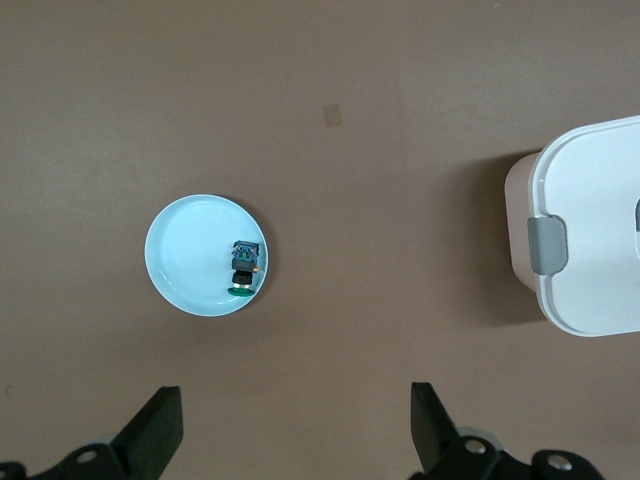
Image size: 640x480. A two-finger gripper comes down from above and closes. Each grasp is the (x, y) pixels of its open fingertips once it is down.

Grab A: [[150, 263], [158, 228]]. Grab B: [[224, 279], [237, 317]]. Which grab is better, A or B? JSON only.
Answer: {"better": "B", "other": "too_narrow"}

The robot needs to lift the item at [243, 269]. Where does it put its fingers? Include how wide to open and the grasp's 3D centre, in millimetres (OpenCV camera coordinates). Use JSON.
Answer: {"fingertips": [[226, 281], [245, 310]], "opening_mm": 54, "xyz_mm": [-134, 80, 595]}

